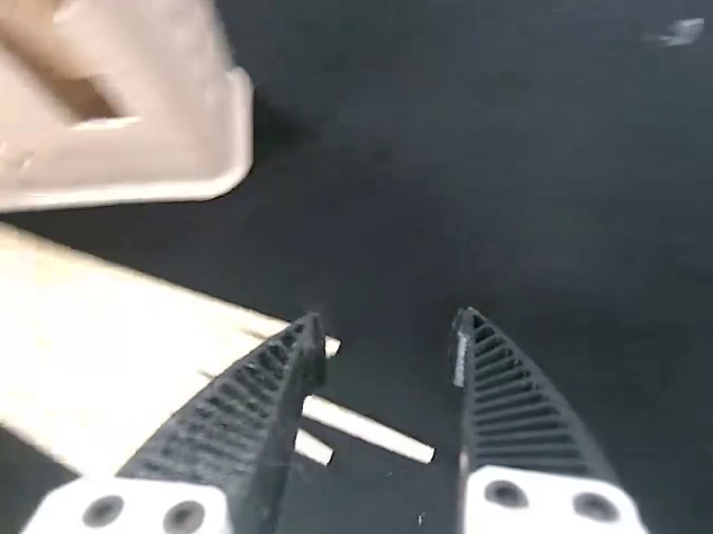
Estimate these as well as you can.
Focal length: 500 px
### How long would a straight line from pixel (384, 368) to pixel (615, 189) be (mm)? Leave out the unit.
125

### How far away does pixel (414, 388) sit from the point where this was shot (mm)? Leave out the unit.
194

### I'd like to know the distance between pixel (414, 388) and pixel (364, 403). Measure in mm. Leave out the unit.
20

### Who is nearer to the camera, pixel (389, 89) or pixel (198, 107)?
pixel (198, 107)

### How far away from the viewer does pixel (615, 189) sit (mm)? Leave out the unit.
217

### What's the depth of pixel (364, 403) in this frame (mm)? Leave out the unit.
193

### Report the depth value at pixel (384, 368). Measure in mm. Leave out the unit.
197

